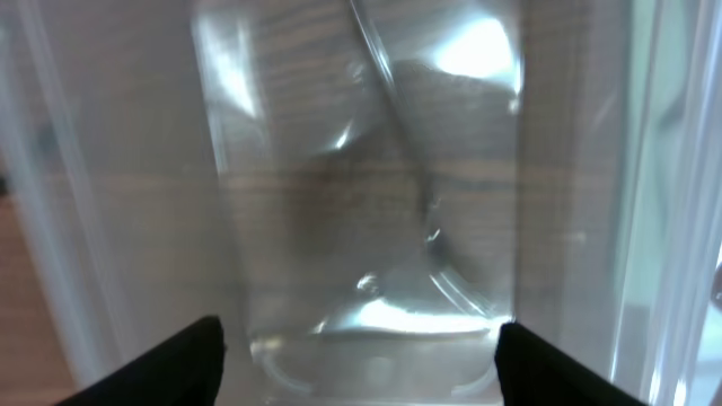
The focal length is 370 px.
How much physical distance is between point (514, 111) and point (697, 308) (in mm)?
143

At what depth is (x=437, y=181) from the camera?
19.3 centimetres

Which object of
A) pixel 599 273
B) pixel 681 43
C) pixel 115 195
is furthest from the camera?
pixel 115 195

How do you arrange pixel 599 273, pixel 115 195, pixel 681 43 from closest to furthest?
pixel 681 43 < pixel 599 273 < pixel 115 195

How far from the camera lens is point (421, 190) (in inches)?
7.70

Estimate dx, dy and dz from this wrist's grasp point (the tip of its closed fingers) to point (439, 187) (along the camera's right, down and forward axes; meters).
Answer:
(0.042, -0.042, 0.099)

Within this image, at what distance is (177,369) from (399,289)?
15.3cm

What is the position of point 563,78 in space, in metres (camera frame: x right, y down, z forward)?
(0.095, -0.060, 0.172)

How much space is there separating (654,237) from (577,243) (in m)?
0.037

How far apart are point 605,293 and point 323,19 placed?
0.207m

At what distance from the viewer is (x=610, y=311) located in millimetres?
200

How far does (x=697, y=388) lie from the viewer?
0.204 meters

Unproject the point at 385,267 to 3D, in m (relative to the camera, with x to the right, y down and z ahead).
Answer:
(0.013, 0.036, 0.210)

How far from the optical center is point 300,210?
0.677 ft

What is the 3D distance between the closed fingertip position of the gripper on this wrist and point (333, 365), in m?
0.155

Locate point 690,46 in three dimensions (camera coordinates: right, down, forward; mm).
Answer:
(147, -70, 162)

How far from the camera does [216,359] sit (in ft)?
0.299

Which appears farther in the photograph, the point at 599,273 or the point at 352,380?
the point at 352,380

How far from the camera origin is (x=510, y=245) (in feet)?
0.650

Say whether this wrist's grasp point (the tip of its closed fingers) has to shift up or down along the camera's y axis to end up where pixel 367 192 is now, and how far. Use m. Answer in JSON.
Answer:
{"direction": "up", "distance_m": 0.040}

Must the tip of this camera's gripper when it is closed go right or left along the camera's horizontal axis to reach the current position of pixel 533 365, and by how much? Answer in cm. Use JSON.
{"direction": "right", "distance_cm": 3.6}

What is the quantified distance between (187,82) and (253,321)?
0.479 ft

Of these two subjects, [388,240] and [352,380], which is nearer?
[388,240]

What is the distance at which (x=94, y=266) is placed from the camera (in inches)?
9.20

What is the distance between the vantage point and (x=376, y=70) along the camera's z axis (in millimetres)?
182

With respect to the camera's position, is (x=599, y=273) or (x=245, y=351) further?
(x=245, y=351)

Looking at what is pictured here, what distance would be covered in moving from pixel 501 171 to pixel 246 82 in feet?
0.459
